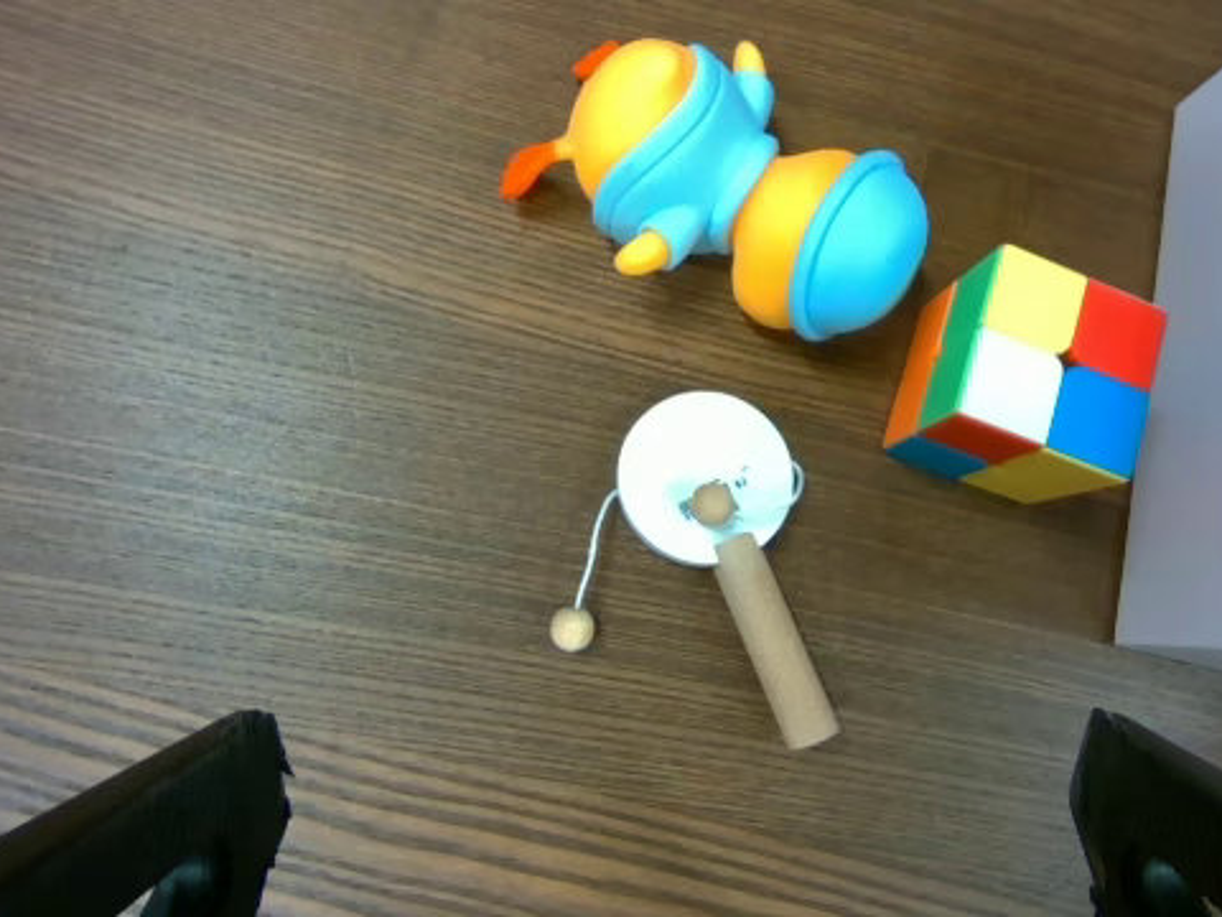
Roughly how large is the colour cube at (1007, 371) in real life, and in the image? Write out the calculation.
True size ≈ 6.5 cm
Edges: (915, 340), (1144, 417)
Apparent size = √((1144 − 915)² + (417 − 340)²) = 242 px
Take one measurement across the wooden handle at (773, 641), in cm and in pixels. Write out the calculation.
True size ≈ 5.8 cm
Edges: (730, 537), (815, 742)
Apparent size = √((815 − 730)² + (742 − 537)²) = 222 px
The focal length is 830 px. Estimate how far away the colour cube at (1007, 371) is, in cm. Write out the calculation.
Depth = focal length × true size ÷ apparent size = 830 × 6.5 ÷ 242 = 22.3 cm
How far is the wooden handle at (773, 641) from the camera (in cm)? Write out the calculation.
Depth = focal length × true size ÷ apparent size = 830 × 5.8 ÷ 222 = 21.7 cm
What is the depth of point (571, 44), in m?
0.264
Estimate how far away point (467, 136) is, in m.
0.254
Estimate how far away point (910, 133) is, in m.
0.276
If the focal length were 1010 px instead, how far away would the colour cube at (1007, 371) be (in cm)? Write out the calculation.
Depth = focal length × true size ÷ apparent size = 1010 × 6.5 ÷ 242 = 27.1 cm
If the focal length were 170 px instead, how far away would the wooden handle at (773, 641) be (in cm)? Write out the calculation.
Depth = focal length × true size ÷ apparent size = 170 × 5.8 ÷ 222 = 4.4 cm
